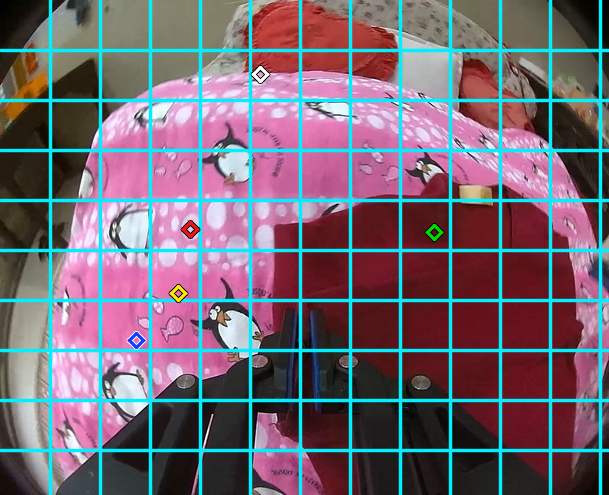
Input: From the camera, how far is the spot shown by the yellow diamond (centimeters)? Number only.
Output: 15.9
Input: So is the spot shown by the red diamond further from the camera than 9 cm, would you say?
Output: Yes
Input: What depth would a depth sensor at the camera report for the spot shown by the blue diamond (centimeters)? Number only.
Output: 13.8
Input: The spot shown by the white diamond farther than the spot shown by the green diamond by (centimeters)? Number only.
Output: 12.0
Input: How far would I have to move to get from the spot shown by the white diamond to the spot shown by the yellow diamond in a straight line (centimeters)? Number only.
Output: 34.6
